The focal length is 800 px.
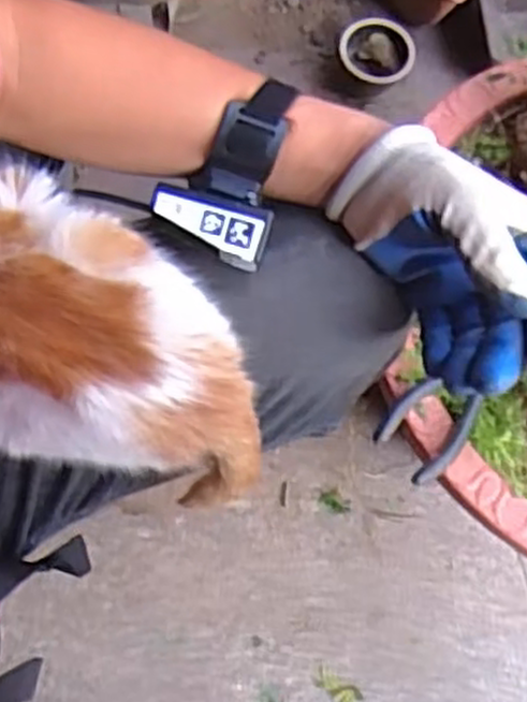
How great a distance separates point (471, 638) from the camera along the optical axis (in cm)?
85.0

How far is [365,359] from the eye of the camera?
485 mm

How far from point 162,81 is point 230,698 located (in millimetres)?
608

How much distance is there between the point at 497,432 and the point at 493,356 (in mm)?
212

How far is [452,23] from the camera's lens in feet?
3.29

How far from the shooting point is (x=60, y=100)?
413mm

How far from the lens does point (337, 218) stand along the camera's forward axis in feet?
1.54

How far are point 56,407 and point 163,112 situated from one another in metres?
0.17

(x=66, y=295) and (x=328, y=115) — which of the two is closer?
(x=66, y=295)

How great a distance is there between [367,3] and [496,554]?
0.66 meters

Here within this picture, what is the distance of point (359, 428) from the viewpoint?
869 millimetres

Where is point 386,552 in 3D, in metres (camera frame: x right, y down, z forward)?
(0.118, 0.193, 0.860)

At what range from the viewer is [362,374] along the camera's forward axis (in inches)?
19.51

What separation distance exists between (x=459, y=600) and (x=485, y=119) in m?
0.46

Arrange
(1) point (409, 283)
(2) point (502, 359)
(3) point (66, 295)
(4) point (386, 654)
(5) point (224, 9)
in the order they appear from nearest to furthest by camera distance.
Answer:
(3) point (66, 295) < (2) point (502, 359) < (1) point (409, 283) < (4) point (386, 654) < (5) point (224, 9)

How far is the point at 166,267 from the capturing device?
397 millimetres

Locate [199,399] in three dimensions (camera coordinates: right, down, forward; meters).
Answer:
(-0.030, 0.022, 0.376)

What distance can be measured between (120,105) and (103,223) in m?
0.07

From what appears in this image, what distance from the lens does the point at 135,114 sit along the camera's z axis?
16.61 inches

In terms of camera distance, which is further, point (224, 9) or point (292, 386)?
point (224, 9)

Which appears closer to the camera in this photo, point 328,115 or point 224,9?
point 328,115

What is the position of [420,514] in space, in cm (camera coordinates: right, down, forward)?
(15.4, 15.9, 87.2)

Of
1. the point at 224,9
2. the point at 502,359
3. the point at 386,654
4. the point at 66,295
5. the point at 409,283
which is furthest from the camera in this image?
the point at 224,9
